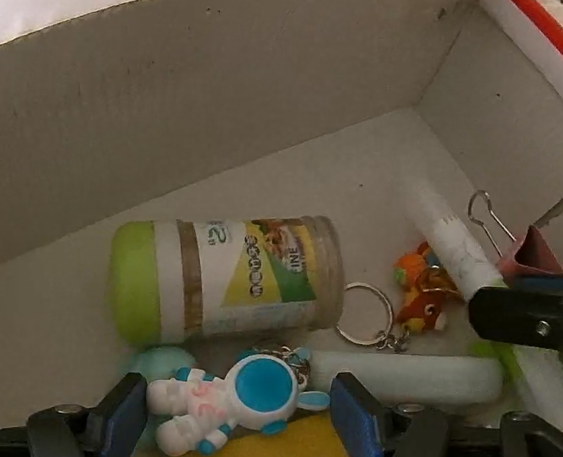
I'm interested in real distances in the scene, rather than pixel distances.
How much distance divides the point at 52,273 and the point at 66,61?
9.5 centimetres

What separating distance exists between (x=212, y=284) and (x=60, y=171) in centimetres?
6.8

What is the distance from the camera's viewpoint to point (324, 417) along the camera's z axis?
159mm

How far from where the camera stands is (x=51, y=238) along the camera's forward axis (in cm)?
19.5

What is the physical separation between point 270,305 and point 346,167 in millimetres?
106

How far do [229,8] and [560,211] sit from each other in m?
0.17

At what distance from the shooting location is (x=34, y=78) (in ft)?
0.42

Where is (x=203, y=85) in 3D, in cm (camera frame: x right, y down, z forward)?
(-2.8, -5.2, 17.7)

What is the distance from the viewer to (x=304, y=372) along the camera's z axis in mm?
158

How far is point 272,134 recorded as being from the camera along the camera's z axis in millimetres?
229

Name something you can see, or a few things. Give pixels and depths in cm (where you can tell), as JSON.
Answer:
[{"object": "pink binder clip", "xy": [533, 249], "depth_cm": 19.4}, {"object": "green-lidded jar", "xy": [231, 279], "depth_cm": 16.4}, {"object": "key ring", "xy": [369, 313]}, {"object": "open cardboard box", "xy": [109, 118], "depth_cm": 16.2}]

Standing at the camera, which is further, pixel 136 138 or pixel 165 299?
pixel 136 138

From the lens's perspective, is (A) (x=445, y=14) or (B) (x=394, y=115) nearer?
(A) (x=445, y=14)

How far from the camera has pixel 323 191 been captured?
0.24 m

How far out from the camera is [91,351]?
0.596ft

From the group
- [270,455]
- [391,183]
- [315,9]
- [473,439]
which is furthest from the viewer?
[391,183]

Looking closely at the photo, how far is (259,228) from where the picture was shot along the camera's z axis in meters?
0.18

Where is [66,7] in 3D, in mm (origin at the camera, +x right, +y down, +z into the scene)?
(-130, -141, 274)
